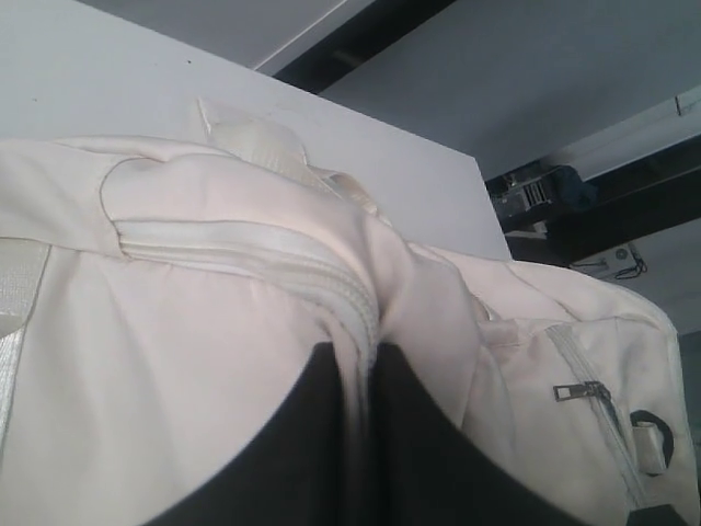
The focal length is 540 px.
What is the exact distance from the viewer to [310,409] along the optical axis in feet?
0.284

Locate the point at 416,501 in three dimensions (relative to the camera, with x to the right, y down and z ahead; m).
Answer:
(0.008, 0.030, 0.063)

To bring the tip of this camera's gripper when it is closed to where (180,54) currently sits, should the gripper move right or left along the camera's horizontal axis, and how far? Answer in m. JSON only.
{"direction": "left", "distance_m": 0.139}

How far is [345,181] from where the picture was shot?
1.753ft

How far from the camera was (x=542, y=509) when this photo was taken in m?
0.062

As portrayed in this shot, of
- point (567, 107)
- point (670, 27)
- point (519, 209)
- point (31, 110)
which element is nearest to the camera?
point (31, 110)

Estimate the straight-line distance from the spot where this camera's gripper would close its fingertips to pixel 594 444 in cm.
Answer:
33.2

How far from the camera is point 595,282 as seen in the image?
45.9 centimetres

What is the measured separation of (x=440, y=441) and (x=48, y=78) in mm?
346

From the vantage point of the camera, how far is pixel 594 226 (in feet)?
12.858

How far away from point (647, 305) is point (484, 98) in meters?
1.683

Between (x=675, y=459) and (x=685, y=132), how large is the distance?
3.385 metres

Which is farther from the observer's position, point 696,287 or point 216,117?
point 696,287

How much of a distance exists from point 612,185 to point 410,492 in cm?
389.4

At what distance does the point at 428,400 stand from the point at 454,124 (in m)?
2.173

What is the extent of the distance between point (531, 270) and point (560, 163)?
3135 mm

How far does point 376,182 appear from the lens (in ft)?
2.036

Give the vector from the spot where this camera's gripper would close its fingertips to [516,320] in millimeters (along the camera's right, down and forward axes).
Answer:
(136, 34, 323)

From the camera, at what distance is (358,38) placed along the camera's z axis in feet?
4.576

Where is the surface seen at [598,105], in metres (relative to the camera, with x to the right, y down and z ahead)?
(1.114, -0.594, 2.418)

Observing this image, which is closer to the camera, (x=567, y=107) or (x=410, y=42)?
(x=410, y=42)

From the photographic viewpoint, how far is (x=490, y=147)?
2.594m

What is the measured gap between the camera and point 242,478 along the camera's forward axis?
0.224ft

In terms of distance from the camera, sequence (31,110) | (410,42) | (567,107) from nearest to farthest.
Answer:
(31,110)
(410,42)
(567,107)

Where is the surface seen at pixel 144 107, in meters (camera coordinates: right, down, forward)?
(-0.144, -0.093, 0.385)

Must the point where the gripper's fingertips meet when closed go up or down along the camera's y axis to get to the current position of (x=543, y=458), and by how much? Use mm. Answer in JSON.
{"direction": "down", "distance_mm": 124}
